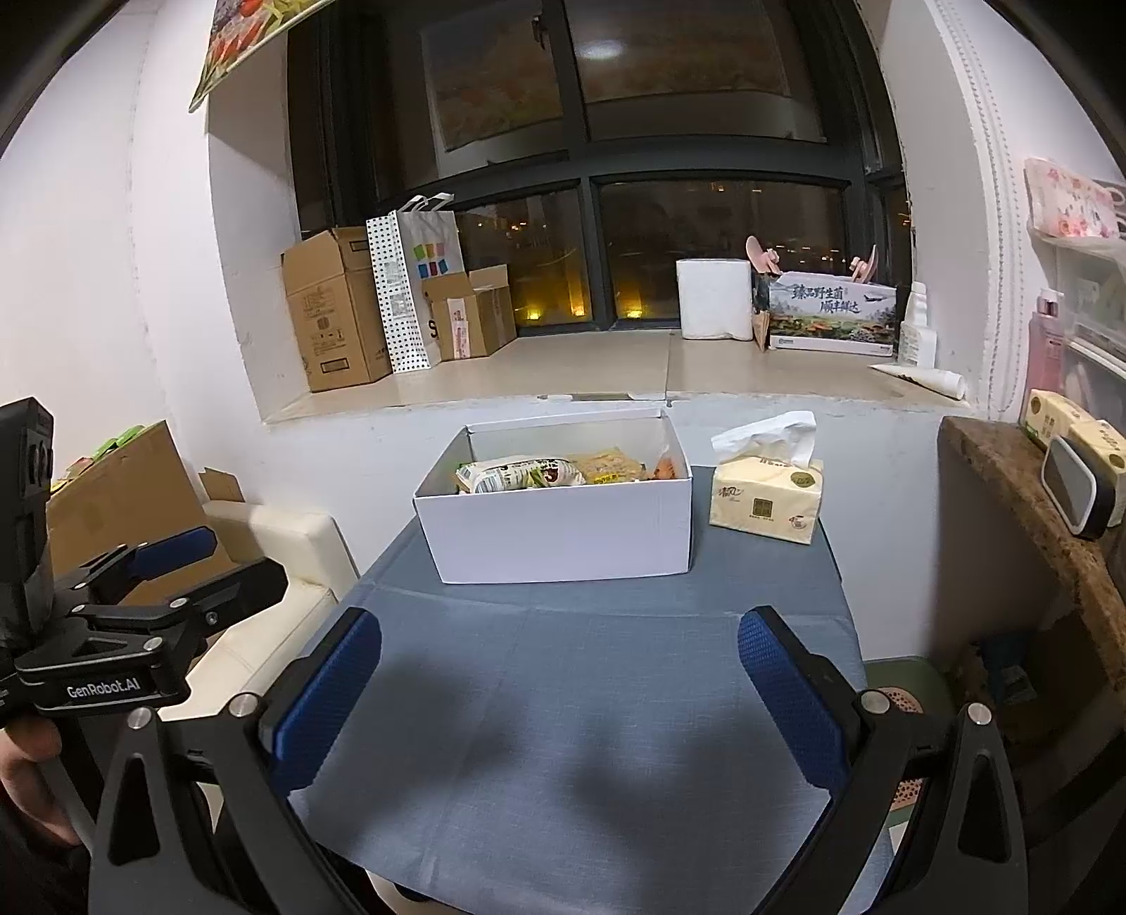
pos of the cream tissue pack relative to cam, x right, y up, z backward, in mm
243, 10, -453

